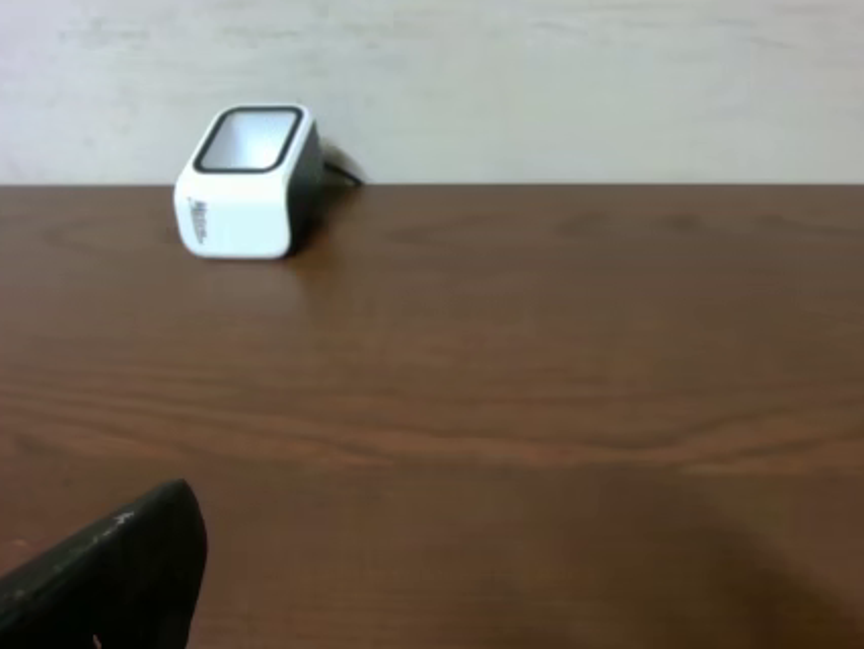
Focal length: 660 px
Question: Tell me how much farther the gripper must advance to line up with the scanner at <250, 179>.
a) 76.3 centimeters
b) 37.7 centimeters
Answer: b

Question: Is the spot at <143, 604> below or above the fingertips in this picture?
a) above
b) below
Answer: b

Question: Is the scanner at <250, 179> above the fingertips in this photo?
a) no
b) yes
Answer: b

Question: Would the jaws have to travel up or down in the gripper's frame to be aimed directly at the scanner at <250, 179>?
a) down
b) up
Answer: a

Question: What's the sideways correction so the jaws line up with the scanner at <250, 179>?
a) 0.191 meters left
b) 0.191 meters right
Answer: a

